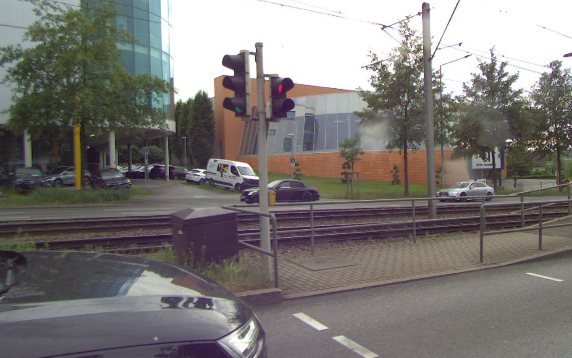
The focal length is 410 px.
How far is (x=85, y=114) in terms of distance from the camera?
2133cm

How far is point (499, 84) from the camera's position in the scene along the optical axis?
38577mm

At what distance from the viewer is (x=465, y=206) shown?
1744cm

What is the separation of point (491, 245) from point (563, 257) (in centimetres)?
119

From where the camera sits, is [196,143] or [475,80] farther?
[196,143]

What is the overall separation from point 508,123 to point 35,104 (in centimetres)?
3879

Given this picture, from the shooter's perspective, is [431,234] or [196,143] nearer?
[431,234]

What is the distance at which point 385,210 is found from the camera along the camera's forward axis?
50.2 feet

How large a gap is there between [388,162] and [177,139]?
34046 mm

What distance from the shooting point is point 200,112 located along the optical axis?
58430mm

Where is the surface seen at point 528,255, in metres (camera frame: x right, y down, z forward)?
(4.30, 1.30, 7.27)

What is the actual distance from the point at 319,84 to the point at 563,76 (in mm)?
36367

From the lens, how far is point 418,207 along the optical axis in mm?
18102

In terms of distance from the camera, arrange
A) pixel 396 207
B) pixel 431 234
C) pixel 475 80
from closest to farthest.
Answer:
1. pixel 431 234
2. pixel 396 207
3. pixel 475 80

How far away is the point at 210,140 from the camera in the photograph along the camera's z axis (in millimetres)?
59638

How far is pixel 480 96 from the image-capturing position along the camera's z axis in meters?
39.1

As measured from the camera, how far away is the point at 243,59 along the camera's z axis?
534 centimetres

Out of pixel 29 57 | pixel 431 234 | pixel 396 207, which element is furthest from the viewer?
pixel 29 57

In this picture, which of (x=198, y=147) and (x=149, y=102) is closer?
(x=149, y=102)

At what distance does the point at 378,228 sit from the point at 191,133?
50240mm

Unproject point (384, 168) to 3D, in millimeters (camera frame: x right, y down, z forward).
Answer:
(11876, -1187, 49465)

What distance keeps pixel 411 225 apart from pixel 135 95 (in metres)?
18.0

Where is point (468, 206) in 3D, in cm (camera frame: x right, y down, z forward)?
(781, 113, 1762)
